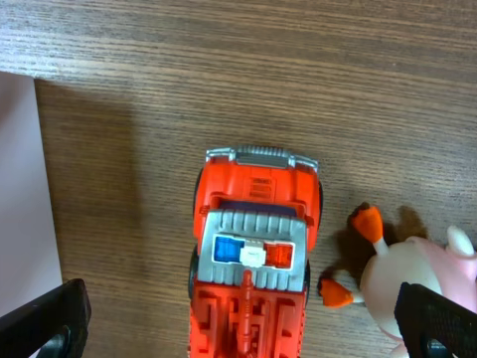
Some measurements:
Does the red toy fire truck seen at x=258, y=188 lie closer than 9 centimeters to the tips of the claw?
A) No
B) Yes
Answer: B
